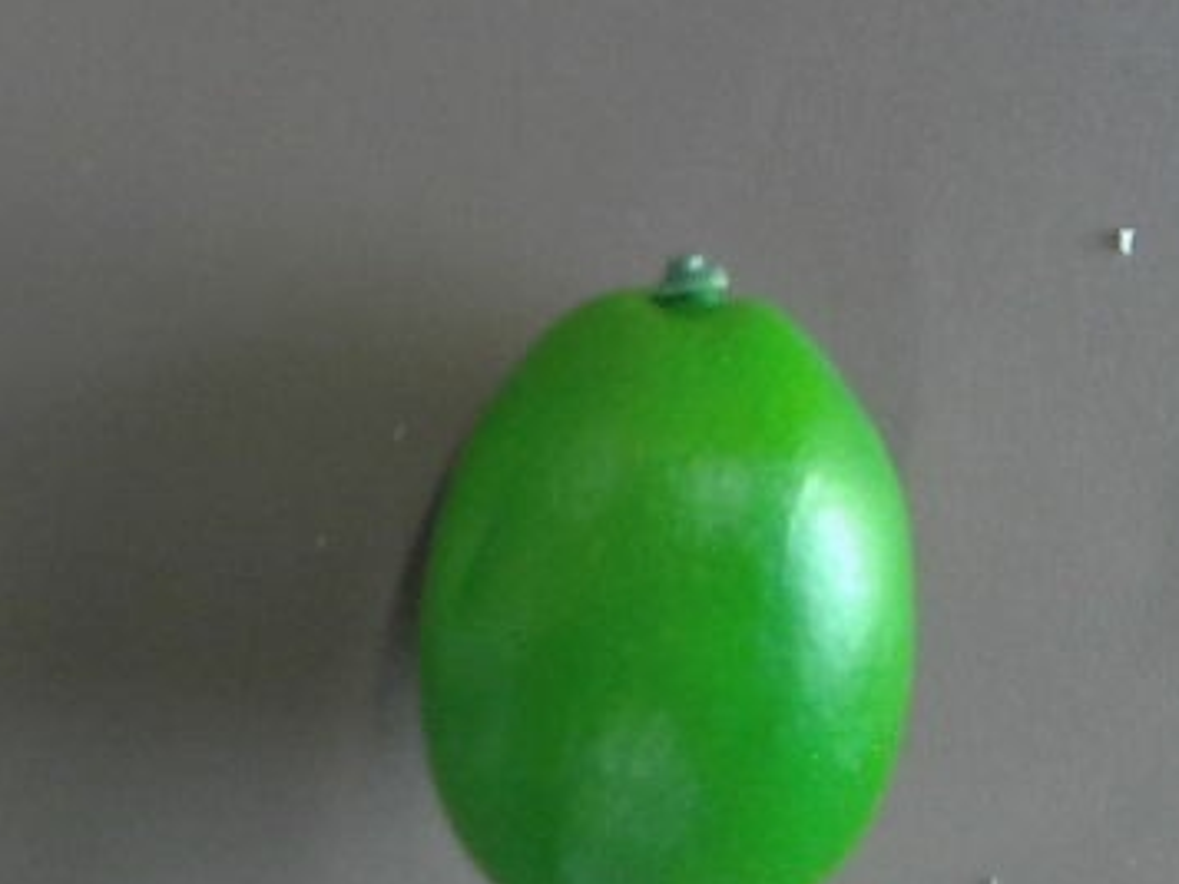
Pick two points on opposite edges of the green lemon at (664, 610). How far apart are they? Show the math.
Physical span ≈ 5.0 cm
Edge pixels: (422, 610), (912, 610)
Span in the image = 912 - 422 = 490 px
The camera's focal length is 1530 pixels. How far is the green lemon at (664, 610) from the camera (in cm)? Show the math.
Distance from the camera = focal length × physical span / span in the image = 1530 × 5.0 / 490 = 15.6 cm
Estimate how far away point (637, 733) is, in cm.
14.3
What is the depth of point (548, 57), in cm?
17.8
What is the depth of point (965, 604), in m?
0.19
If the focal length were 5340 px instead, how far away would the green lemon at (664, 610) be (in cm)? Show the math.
Distance from the camera = focal length × physical span / span in the image = 5340 × 5.0 / 490 = 54.5 cm
